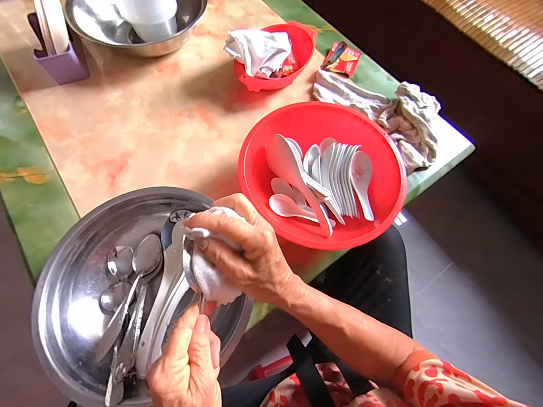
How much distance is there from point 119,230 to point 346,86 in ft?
1.695

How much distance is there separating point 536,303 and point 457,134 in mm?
985

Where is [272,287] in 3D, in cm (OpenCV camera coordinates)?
(0.1, 8.1, 24.2)

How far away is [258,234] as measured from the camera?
235 millimetres

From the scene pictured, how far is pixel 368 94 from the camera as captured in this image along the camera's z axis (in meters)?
0.540

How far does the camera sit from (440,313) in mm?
829

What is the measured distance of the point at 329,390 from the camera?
1.183ft

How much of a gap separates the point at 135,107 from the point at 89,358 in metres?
0.435

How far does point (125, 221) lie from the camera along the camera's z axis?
14.84 inches

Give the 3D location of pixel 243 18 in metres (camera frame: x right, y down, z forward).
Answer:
(-0.070, -0.458, 0.623)

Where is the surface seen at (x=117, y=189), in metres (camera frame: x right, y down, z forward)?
(-0.268, -0.024, 0.438)

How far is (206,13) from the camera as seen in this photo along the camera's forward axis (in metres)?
0.623

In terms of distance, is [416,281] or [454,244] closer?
[416,281]

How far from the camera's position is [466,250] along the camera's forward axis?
41.20 inches

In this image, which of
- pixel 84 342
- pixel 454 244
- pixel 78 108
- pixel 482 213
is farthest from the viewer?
pixel 454 244

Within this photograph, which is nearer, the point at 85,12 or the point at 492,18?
the point at 85,12

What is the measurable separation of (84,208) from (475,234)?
4.101ft

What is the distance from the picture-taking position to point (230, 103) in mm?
520

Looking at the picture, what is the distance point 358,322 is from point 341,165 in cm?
23.7

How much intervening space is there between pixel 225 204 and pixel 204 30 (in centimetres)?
54.5

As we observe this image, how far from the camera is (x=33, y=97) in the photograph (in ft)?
1.659

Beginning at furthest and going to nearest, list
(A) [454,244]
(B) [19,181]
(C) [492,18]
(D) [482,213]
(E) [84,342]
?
(A) [454,244] → (D) [482,213] → (C) [492,18] → (B) [19,181] → (E) [84,342]

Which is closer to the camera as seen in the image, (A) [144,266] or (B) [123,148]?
(A) [144,266]
